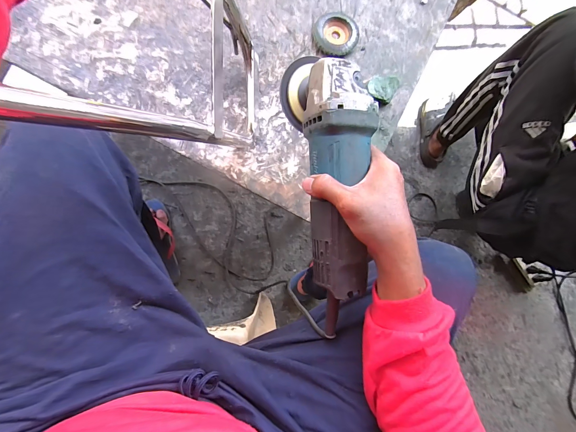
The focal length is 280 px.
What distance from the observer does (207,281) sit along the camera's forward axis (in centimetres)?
83.2

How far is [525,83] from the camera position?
1.866 feet

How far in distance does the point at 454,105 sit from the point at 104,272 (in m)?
0.927

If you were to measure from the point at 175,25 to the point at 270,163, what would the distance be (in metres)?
0.302

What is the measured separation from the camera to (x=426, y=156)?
3.106 feet

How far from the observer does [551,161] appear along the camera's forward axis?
0.582 m

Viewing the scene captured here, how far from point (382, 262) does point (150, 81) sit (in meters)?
0.483

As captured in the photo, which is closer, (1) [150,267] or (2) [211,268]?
(1) [150,267]

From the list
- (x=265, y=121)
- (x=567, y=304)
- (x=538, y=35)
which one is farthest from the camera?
(x=567, y=304)

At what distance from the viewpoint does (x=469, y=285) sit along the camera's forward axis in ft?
1.155

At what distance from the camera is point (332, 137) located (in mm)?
265

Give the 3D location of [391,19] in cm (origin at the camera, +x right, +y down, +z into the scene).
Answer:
(19.8, -37.7, 53.0)

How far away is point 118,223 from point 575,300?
53.62 inches

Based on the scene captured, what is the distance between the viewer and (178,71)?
1.606 feet

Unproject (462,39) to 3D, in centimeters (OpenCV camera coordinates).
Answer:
(64.3, -64.9, 101.9)

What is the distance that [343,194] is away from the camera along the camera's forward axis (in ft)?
0.813

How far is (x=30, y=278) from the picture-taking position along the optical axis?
28.4 cm

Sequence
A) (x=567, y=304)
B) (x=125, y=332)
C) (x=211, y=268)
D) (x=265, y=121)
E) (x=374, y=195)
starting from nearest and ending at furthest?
(x=374, y=195)
(x=125, y=332)
(x=265, y=121)
(x=211, y=268)
(x=567, y=304)

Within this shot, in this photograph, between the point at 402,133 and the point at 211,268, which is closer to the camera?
the point at 211,268

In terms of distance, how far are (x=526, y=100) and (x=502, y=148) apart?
100 millimetres

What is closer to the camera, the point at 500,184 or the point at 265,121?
the point at 265,121

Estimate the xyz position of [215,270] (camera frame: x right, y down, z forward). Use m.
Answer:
(-0.220, 0.167, 0.839)

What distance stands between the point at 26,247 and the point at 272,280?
0.641 metres
